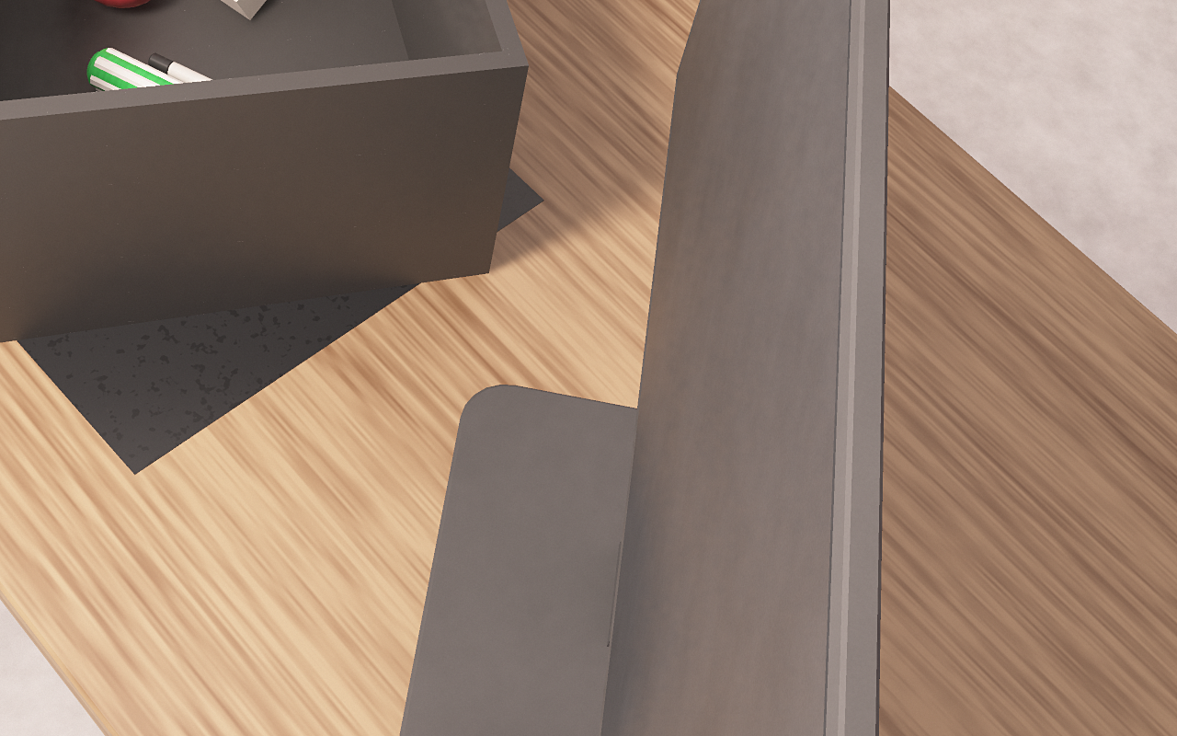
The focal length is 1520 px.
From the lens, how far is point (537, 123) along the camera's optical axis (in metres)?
0.916

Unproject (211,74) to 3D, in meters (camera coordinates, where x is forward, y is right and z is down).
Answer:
(0.890, -0.221, -0.171)

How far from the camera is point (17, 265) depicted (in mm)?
730

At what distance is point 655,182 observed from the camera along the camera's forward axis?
2.976 ft

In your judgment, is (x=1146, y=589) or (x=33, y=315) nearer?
(x=33, y=315)

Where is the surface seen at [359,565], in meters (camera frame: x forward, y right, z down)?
(0.749, -0.113, 0.097)

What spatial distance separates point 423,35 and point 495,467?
0.263 meters

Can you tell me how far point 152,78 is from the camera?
851mm

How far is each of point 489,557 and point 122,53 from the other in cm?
36.2

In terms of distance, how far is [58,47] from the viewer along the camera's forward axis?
2.892 feet

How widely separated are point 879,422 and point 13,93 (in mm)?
681

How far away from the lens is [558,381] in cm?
82.4

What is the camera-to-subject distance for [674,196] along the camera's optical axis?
0.727 metres

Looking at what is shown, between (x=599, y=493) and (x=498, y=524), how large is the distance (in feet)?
0.182

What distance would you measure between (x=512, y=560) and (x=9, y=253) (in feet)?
0.925

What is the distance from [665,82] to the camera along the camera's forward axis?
0.951 m

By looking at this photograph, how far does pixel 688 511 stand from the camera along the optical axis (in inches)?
19.99

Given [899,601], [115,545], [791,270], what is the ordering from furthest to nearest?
[899,601]
[115,545]
[791,270]

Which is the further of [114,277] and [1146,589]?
[1146,589]

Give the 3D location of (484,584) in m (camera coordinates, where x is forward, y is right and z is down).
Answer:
(0.744, -0.051, 0.106)

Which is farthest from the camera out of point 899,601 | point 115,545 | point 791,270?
point 899,601

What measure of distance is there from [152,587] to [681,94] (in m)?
0.359

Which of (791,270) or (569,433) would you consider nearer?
(791,270)
